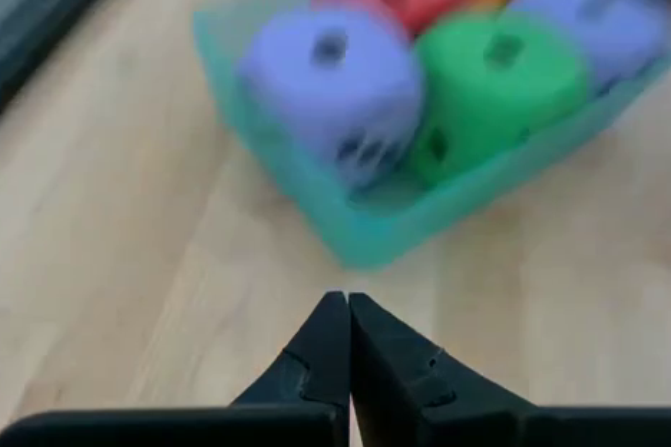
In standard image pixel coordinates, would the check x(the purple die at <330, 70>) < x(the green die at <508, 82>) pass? yes
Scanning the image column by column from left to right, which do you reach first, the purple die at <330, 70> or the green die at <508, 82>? the purple die
